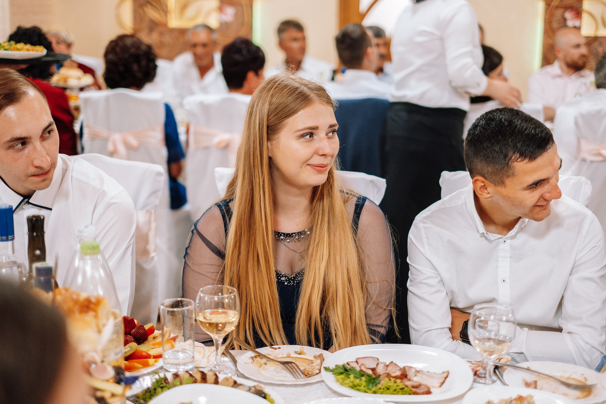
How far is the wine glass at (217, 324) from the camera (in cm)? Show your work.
Edge pixels: (218, 285), (218, 372)
Real size ~ 16.3 cm
Size in pixels = 372 - 285 = 87 px
Focal length ~ 890 px
Distance from the camera = focal length * real size / size in pixels = 890 * 16.3 / 87 = 166.7 cm
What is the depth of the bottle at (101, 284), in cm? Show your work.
Edge pixels: (80, 248), (123, 358)
Real size ~ 18.7 cm
Size in pixels = sqrt((123 - 80)**2 + (358 - 248)**2) = 118 px
Distance from the camera = focal length * real size / size in pixels = 890 * 18.7 / 118 = 141.0 cm
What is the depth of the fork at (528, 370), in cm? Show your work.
Edge pixels: (493, 363), (592, 387)
Real size ~ 18.3 cm
Size in pixels = sqrt((592 - 493)**2 + (387 - 363)**2) = 102 px
Distance from the camera = focal length * real size / size in pixels = 890 * 18.3 / 102 = 159.7 cm
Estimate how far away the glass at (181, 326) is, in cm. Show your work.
Edge pixels: (177, 297), (177, 371)
Real size ~ 13.8 cm
Size in pixels = 371 - 297 = 74 px
Distance from the camera = focal length * real size / size in pixels = 890 * 13.8 / 74 = 166.0 cm
